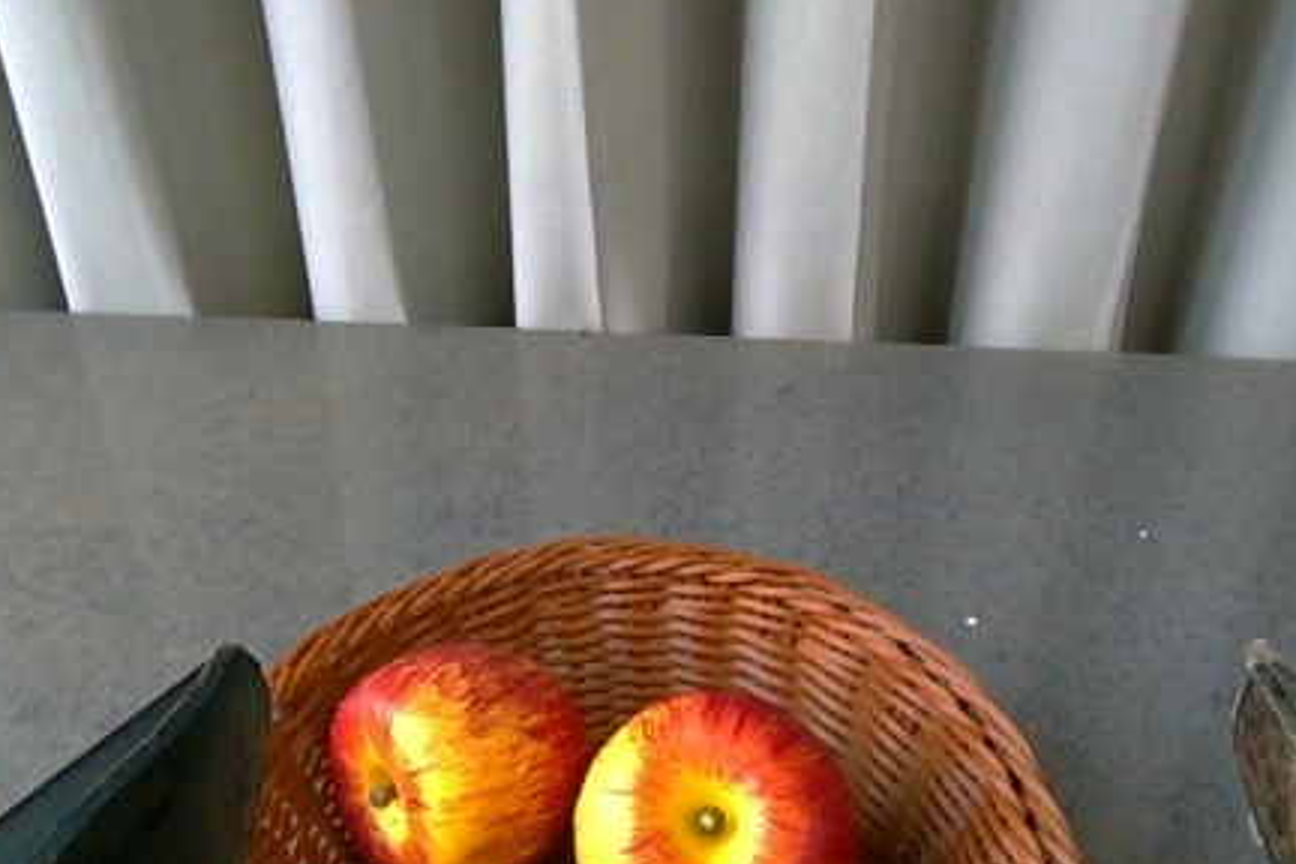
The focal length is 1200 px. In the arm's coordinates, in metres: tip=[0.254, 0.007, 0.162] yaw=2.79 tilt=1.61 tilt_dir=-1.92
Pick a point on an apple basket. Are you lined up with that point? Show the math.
Apple basket: at (991, 754)
Going straight down, the gripper lands: below the picture
Error right in the picture ≈ 0.092 m
Error up in the picture ≈ 0.163 m
Picture right, in the arm's axes = (cos(yaw), sin(yaw)) = (cos(2.79), sin(2.79)) = (-0.939, 0.344)
Picture up, in the arm's axes = (-sin(yaw), cos(yaw)) = (-0.344, -0.939)
Move = error right * picture right + error up * picture up = 0.092 * (-0.939, 0.344) + 0.163 * (-0.344, -0.939) = (-0.142, -0.121) m
Target = tip + move = (0.254, 0.007) + (-0.142, -0.121) = (0.112, -0.114) m
Distance to move = sqrt((-0.142)^2 + (-0.121)^2) = 0.187 m
Lined up (within 0.02 m)? 0.187 >= 0.02, so no
